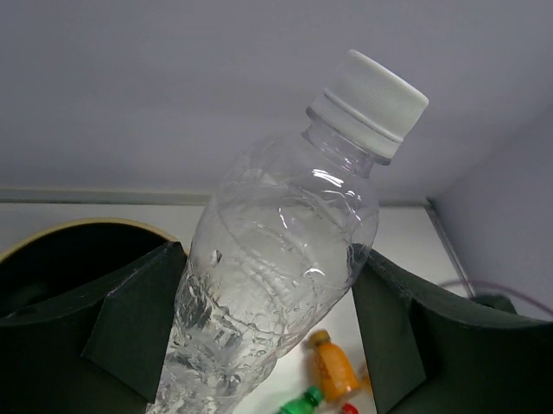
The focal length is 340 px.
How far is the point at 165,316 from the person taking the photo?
12.4cm

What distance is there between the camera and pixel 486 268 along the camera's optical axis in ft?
2.805

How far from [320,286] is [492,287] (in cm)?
90.1

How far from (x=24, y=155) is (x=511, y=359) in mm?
690

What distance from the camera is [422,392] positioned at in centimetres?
7.5

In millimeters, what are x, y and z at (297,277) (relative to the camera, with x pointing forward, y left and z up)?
(119, -7, -23)

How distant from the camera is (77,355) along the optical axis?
0.071 meters

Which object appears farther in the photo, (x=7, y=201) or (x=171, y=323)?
(x=7, y=201)

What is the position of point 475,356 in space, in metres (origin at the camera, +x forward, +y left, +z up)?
(0.054, -0.032, -0.024)

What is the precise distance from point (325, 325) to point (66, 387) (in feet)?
2.106

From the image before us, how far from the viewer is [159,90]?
1.656 ft

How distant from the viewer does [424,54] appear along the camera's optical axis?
55.3 cm

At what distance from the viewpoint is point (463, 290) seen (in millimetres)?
848

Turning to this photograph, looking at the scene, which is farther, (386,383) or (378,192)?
(378,192)

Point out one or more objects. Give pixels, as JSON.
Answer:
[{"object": "clear crinkled plastic bottle", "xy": [276, 285]}]

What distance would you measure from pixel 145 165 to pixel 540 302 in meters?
0.887

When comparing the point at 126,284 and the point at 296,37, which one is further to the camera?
the point at 296,37

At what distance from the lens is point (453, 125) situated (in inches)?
28.89
